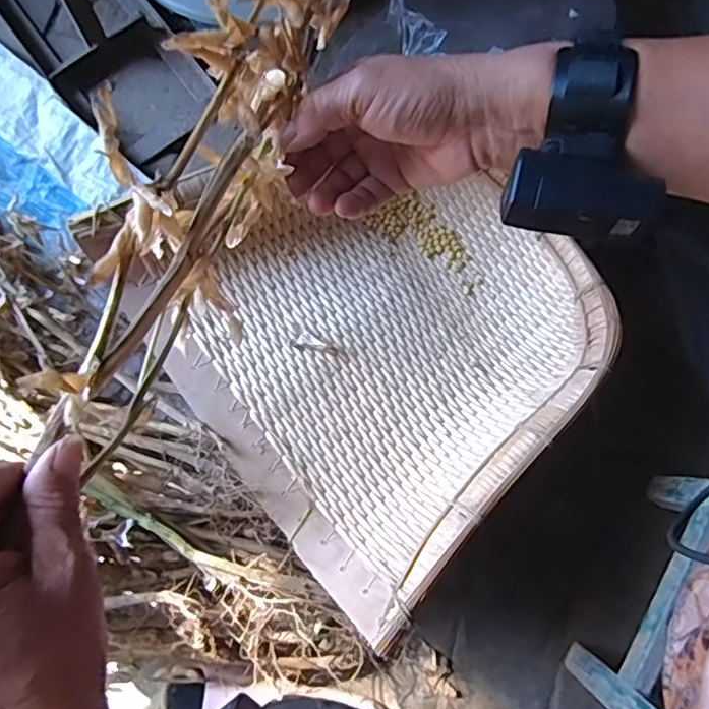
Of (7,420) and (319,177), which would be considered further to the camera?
(7,420)

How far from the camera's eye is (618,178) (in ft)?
0.921

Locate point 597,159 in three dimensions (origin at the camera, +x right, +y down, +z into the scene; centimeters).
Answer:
(11.5, -9.2, 28.0)

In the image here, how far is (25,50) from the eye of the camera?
77.4cm

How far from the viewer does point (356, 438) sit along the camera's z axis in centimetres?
62.7

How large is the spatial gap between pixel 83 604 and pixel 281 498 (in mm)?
375

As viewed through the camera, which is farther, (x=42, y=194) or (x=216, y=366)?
(x=42, y=194)

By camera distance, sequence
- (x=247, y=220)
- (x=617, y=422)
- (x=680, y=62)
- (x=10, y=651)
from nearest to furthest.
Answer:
(x=10, y=651), (x=680, y=62), (x=247, y=220), (x=617, y=422)

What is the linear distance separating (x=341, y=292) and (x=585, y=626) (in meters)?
0.466

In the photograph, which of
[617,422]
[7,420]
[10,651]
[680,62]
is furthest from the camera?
[617,422]

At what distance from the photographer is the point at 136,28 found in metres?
0.779

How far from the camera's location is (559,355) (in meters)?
0.669

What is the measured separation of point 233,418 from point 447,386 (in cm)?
23.5

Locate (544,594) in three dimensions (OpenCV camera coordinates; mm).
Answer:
(216, 272, 687)

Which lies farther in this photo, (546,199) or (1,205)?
(1,205)

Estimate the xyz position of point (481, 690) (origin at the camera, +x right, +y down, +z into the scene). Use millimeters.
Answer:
(139, 368, 665)

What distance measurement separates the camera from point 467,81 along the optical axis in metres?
0.288

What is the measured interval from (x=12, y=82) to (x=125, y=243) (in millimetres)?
659

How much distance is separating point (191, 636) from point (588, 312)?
0.506 metres

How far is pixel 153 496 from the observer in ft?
2.019

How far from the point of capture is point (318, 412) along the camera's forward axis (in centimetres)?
63.0

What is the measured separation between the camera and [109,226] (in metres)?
0.592

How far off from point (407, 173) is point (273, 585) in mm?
392
